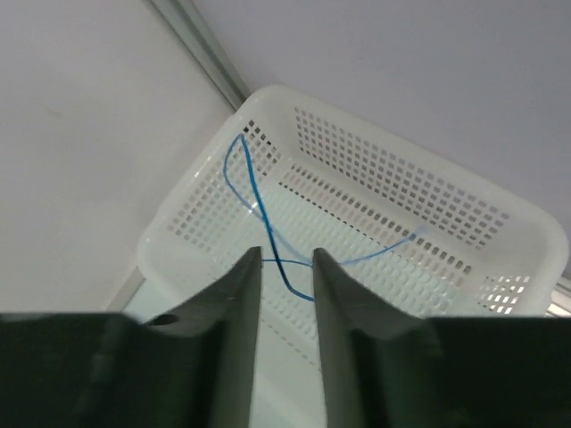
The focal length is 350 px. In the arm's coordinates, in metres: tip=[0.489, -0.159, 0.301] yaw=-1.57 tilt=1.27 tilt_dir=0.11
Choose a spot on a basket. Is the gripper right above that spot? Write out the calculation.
Basket: pixel (348, 189)
Where the gripper would land: (371, 312)
Error right in the image ≈ -0.015 m
Error up in the image ≈ 0.149 m
Image right, in the arm's axes = (cos(yaw), sin(yaw)) = (cos(-1.57), sin(-1.57)) = (0.001, -1.000)
Image up, in the arm's axes = (-sin(yaw), cos(yaw)) = (1.000, 0.001)
Move = error right × image right + error up × image up = -0.015 × (0.001, -1.000) + 0.149 × (1.000, 0.001) = (0.149, 0.015) m
Target = tip + move = (0.489, -0.159) + (0.149, 0.015) = (0.638, -0.144) m
Distance to move = √(0.149² + 0.015²) = 0.150 m
Lined up (within 0.02 m)? 0.150 ≥ 0.02, so no
